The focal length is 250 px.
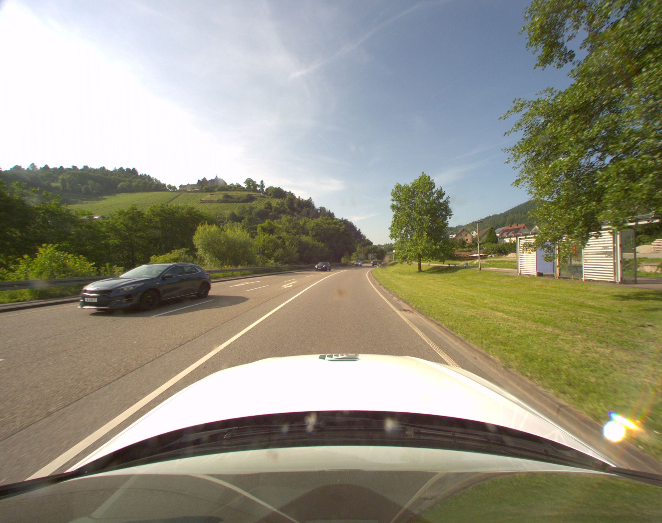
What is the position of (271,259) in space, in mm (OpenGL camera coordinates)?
(-8929, 35, -34700)

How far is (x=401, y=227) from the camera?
109 ft

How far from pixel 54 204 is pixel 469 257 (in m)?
81.7

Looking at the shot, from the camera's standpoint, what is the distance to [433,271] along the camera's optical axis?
2980 cm

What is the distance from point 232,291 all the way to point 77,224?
30.5 m

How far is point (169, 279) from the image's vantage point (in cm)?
867

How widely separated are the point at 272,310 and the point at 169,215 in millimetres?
59818

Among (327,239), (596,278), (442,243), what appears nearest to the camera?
(596,278)

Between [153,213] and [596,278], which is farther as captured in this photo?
[153,213]

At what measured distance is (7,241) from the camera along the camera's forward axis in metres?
22.3

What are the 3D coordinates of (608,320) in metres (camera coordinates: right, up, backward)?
(6.63, -1.45, -6.03)

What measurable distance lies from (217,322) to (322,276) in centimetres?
1911

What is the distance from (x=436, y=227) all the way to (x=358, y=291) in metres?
19.4

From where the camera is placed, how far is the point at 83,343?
4.61 m

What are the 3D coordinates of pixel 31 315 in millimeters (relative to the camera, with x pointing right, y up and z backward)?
(-8636, -1555, -7041)

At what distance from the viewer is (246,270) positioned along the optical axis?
82.1 ft

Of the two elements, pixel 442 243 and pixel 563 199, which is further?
pixel 442 243

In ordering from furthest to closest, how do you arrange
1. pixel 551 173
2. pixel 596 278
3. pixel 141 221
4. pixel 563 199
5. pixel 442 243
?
pixel 141 221 → pixel 442 243 → pixel 596 278 → pixel 563 199 → pixel 551 173

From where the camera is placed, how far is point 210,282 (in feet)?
35.4

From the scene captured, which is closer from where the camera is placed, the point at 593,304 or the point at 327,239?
the point at 593,304

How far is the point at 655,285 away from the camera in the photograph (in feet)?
32.6

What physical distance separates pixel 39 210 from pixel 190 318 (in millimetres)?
37326

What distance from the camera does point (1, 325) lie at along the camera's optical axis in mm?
5940
